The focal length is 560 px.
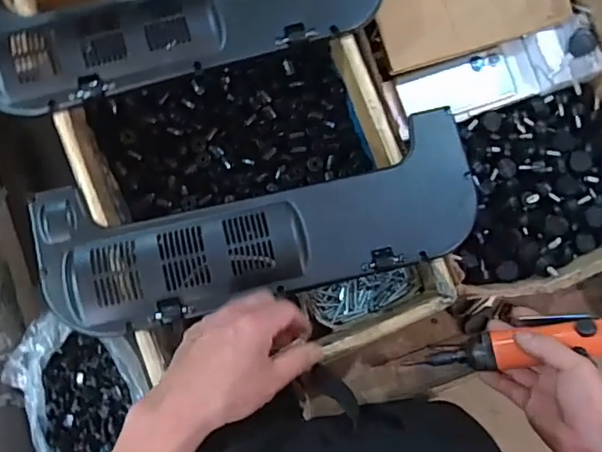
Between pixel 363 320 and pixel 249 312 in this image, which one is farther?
pixel 363 320

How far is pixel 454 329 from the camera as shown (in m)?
0.831

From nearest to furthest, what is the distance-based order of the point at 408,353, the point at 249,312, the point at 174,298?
the point at 249,312, the point at 174,298, the point at 408,353

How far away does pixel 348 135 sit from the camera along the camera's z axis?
2.437 ft

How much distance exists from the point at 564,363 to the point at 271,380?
28.6cm

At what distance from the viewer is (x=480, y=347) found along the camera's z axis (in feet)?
1.939

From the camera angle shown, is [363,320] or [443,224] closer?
[443,224]

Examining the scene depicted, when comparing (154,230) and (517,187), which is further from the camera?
(517,187)

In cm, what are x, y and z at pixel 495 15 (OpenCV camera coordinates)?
(26.1, -28.2, 74.6)

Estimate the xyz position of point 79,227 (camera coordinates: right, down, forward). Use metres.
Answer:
(-0.238, 0.002, 0.597)

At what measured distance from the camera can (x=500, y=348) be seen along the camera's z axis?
1.897 feet

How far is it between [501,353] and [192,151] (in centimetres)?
46.3

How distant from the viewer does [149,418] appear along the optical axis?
0.433 metres

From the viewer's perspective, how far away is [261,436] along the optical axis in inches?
22.74

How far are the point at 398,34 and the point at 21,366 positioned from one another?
1.941ft

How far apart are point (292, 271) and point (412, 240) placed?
0.138 metres

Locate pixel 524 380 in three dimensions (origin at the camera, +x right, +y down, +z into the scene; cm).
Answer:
(24.6, 17.1, 61.3)

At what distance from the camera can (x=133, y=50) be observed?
608mm

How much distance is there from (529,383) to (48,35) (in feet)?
2.113

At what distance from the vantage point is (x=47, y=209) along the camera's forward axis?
1.948 feet

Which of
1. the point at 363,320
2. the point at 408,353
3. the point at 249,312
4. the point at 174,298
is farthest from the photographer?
the point at 408,353

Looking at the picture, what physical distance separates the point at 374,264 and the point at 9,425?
42.2 cm

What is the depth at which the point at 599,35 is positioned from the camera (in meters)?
0.746
